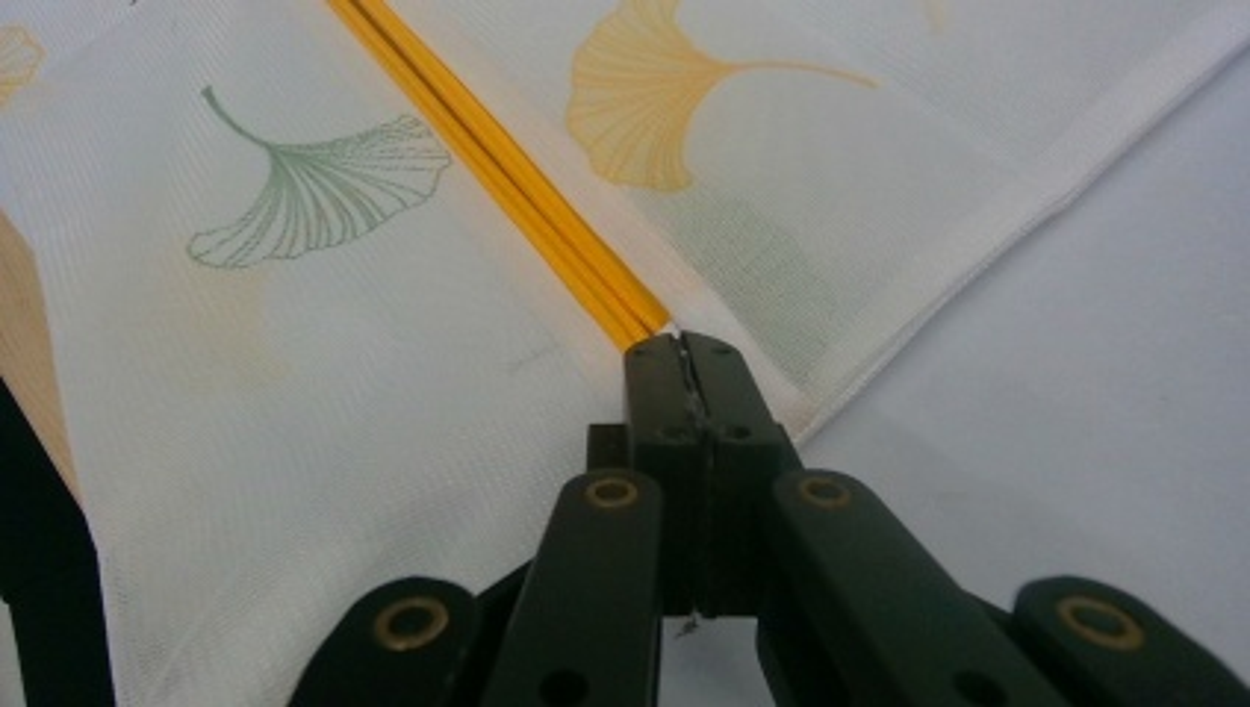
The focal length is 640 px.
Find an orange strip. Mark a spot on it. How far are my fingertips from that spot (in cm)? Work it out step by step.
Where the fingertips would meet: at (674, 402), depth: about 11.2 cm
Orange strip: at (617, 301), depth: about 10.9 cm
Ahead = object depth - fingertip depth = 10.9 - 11.2 = -0.3 cm
Right of the fingertips: about -1.0 cm
Down from the fingertips: about -1.7 cm
Distance = sqrt(ahead^2 + right^2 + down^2) = sqrt((-0.3)^2 + (-1.0)^2 + (-1.7)^2) = 2.0 cm
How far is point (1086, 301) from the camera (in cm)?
10.9
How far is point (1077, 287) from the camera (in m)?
0.110
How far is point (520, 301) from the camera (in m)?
0.115
